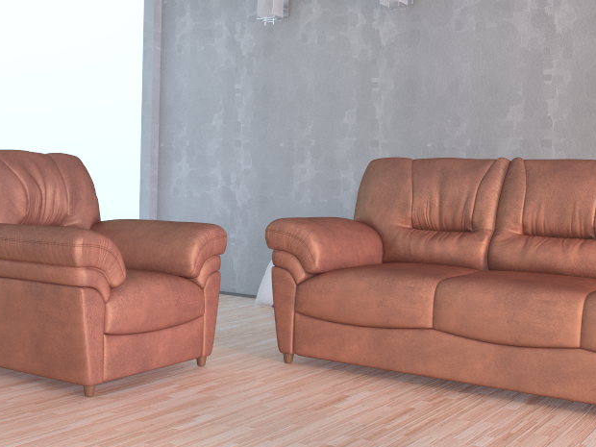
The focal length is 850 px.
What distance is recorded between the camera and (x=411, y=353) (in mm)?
3500

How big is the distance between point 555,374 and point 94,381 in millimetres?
1695

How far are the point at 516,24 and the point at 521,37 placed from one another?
8cm

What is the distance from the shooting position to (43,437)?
2.56m

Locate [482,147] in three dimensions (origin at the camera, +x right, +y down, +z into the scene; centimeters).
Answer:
(107, -44, 514)

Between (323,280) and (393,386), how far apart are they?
0.55 metres

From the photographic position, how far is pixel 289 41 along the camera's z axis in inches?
228

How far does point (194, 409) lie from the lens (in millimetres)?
2976

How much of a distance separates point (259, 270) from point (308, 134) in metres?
1.01

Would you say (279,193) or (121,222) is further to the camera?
(279,193)

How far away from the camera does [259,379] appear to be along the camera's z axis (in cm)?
350

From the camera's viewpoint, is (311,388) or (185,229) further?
(185,229)

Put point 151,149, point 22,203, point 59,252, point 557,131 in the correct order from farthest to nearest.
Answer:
point 151,149, point 557,131, point 22,203, point 59,252

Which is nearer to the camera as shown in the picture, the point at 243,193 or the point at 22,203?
the point at 22,203

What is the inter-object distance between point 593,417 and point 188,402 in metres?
1.47

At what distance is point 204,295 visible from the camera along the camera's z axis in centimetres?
361

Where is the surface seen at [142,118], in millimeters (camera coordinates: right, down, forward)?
(-1162, -784, 6343)

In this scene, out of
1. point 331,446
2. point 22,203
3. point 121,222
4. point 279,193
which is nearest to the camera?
point 331,446

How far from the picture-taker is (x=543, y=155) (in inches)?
196

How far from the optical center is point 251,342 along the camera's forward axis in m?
4.30

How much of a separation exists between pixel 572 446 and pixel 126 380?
1.67 m

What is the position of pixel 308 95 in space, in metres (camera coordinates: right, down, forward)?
(0.06, -0.85, 5.73)

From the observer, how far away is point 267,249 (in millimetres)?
5911
